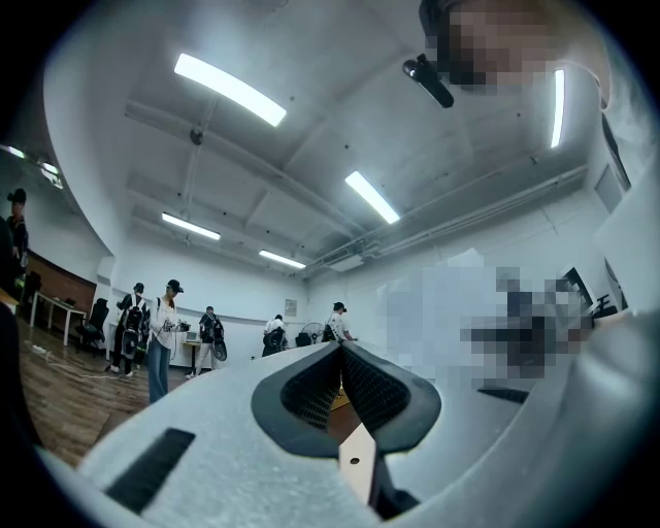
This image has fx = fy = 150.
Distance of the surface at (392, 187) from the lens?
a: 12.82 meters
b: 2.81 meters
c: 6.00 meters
b

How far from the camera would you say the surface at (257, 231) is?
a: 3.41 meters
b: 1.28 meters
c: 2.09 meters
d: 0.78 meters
a

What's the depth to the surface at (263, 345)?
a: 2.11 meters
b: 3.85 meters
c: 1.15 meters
b

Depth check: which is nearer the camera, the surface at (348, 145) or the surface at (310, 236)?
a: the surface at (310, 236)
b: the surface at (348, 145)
b

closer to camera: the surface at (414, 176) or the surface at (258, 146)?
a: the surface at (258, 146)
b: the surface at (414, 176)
a

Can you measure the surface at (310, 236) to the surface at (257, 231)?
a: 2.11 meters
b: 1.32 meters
b

